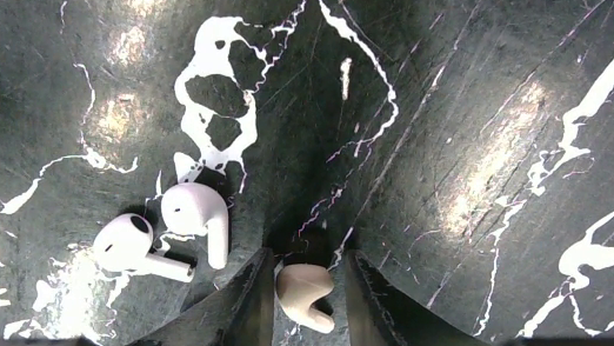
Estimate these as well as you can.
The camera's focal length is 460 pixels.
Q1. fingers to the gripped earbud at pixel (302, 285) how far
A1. approx 0.9 centimetres

